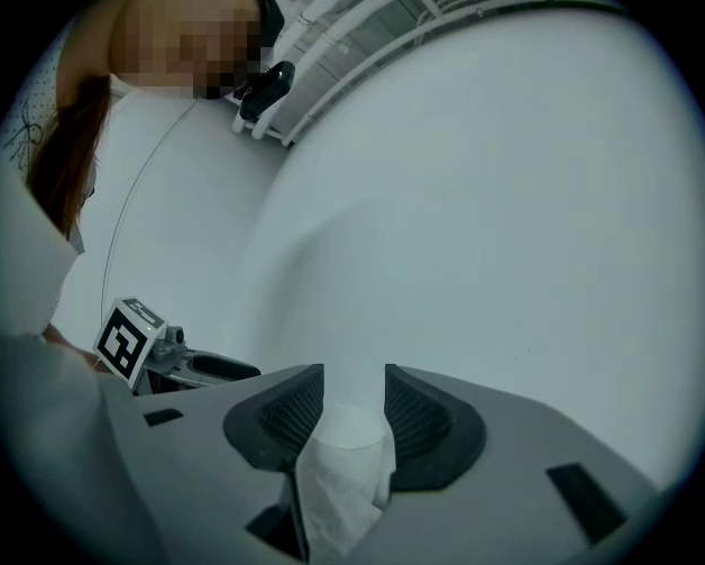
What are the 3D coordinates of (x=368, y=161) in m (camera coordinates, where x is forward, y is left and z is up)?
(0.238, -0.026, 0.195)

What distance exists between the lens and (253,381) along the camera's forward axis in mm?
73

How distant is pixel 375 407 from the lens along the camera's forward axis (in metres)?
0.117

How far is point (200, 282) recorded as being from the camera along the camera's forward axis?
2.489 feet

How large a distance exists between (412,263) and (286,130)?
1.595 meters

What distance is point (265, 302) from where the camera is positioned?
1.155ft

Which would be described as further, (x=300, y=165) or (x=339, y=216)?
(x=300, y=165)

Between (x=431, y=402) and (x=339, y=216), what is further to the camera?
(x=339, y=216)

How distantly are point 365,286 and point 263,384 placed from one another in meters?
0.120

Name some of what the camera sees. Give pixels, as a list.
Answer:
- roll (350, 442)

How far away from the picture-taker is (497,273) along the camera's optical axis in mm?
90

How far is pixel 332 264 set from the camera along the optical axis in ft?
0.706

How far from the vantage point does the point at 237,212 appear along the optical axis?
3.065 feet

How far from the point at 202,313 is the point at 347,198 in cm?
100.8

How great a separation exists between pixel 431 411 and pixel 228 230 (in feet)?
3.993

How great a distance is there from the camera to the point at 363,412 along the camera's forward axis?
0.121 metres

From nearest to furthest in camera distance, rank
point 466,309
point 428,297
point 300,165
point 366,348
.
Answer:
1. point 466,309
2. point 428,297
3. point 366,348
4. point 300,165

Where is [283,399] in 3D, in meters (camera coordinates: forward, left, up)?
(0.068, 0.033, -0.055)
